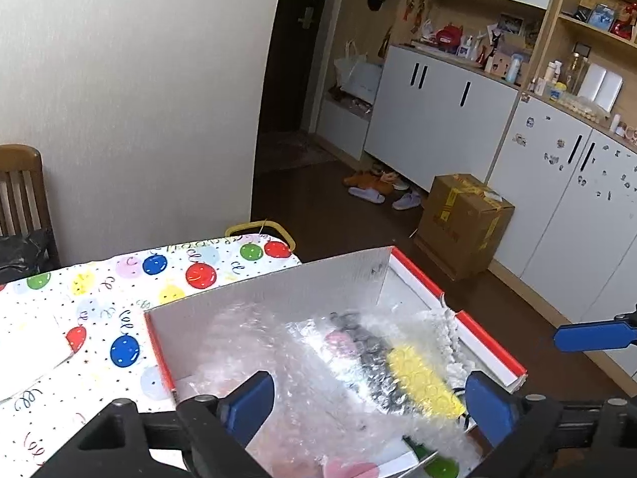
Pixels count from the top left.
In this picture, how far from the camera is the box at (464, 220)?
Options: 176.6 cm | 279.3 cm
176.6 cm
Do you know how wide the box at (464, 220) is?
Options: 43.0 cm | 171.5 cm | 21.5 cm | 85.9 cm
43.0 cm
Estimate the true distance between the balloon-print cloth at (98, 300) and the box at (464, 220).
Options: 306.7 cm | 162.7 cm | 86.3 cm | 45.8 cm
162.7 cm
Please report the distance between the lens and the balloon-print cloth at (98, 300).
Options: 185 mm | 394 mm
394 mm
